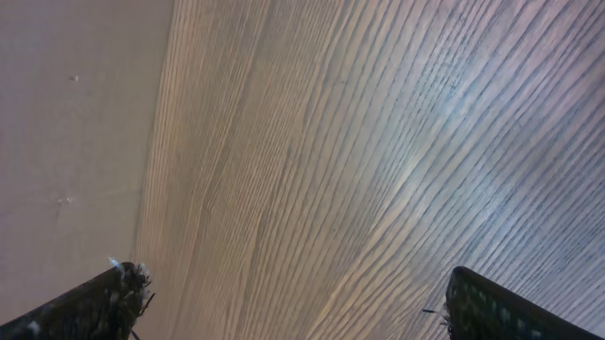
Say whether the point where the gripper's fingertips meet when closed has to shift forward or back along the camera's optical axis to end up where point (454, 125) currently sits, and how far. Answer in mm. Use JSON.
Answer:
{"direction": "forward", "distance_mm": 145}

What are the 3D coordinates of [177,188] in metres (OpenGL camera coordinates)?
(-0.191, -0.031, -0.478)

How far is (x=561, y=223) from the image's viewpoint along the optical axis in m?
0.211

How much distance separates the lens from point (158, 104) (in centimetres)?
47.4

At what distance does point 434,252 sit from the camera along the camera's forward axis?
26.4 centimetres

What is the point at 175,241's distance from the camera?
1.656ft

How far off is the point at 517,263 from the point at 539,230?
0.097ft

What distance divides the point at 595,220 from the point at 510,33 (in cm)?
13.7

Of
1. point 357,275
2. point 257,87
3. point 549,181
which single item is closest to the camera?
point 549,181

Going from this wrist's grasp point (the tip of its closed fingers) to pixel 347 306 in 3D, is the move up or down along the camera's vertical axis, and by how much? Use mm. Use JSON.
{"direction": "down", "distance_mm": 112}

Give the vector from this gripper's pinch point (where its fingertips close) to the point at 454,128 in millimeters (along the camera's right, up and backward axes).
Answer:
(122, 66, -146)

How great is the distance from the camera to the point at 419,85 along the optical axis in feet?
0.822

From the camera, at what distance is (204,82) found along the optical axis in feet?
1.324

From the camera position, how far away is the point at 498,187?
22.9cm

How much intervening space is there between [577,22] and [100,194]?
0.596 meters

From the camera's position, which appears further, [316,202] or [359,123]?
[316,202]

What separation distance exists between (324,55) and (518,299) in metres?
0.268

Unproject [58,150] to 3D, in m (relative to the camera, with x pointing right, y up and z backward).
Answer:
(-0.326, 0.024, -0.410)

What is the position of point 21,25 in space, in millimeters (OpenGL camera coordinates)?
(-291, 151, -319)

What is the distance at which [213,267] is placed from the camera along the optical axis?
456 millimetres

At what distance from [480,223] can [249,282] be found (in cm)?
29.5

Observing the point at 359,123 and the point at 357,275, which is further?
the point at 357,275

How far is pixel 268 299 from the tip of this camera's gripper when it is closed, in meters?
0.332

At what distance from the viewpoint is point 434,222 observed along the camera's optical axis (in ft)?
0.854

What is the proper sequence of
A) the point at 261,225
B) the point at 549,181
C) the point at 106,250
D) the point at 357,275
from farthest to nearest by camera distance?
the point at 106,250
the point at 261,225
the point at 357,275
the point at 549,181

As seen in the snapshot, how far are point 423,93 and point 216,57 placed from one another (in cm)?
25.6

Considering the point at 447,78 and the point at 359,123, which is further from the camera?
the point at 359,123
